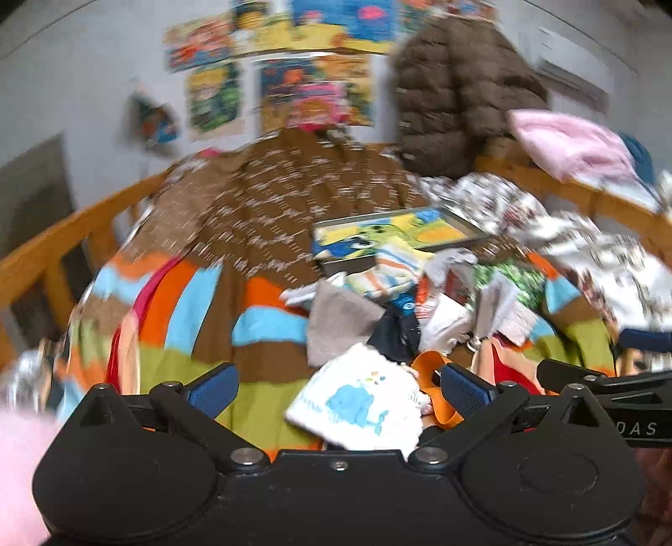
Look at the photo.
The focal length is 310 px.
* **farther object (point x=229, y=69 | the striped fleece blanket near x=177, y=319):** point x=229, y=69
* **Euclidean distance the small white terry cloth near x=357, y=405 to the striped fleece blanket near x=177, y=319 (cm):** 25.4
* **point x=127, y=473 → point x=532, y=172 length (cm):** 96.8
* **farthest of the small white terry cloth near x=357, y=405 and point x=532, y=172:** point x=532, y=172
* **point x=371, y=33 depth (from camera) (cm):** 110.7
